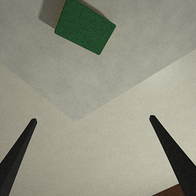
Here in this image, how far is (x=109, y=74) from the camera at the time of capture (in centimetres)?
34.1

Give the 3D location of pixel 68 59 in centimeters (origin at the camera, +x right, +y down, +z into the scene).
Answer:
(-6.3, -8.1, 29.6)

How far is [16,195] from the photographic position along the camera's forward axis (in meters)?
0.634

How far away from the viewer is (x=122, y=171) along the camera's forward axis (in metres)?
0.696

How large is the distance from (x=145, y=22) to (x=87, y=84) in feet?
0.577

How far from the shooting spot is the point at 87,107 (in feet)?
1.283

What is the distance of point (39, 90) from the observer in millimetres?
325

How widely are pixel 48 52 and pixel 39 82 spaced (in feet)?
0.249

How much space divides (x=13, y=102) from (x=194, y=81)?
486 millimetres

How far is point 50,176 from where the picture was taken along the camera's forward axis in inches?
23.13

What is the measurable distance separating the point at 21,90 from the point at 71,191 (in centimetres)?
64.5

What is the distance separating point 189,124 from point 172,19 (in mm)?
412

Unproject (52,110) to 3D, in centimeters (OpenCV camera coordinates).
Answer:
(-12.2, 3.4, 37.3)

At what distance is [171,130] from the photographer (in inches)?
21.82

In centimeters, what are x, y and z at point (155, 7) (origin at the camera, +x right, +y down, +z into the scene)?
(10.7, -16.9, 27.2)

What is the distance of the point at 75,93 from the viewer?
1.157 ft

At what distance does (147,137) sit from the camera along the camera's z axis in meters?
0.552
